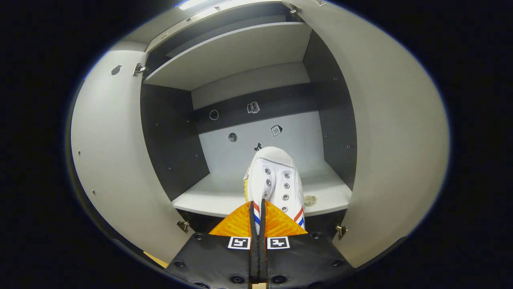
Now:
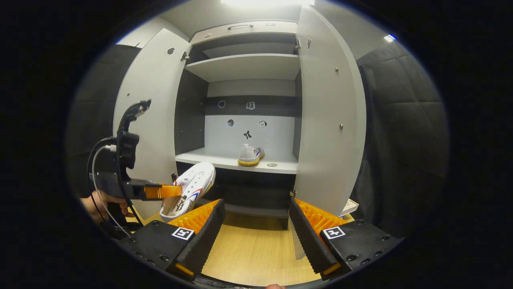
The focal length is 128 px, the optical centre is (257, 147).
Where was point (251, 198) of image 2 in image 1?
hidden
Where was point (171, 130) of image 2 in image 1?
[153, 173]
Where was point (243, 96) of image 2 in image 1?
[239, 96]
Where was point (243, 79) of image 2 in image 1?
[231, 75]
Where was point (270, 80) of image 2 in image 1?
[268, 67]
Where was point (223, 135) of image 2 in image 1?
[228, 155]
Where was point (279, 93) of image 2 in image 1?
[287, 82]
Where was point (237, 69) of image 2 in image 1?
[215, 62]
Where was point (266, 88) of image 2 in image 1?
[267, 79]
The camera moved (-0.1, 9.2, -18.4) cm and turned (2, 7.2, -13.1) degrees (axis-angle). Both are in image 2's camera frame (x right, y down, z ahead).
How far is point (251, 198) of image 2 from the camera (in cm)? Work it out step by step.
Match in image 1: hidden, so can't triangulate
Estimated depth ≈ 49.9 cm
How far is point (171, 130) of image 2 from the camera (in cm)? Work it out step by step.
Match in image 1: (153, 173)
Lens distortion: too large to triangulate
Estimated depth ≈ 40.3 cm
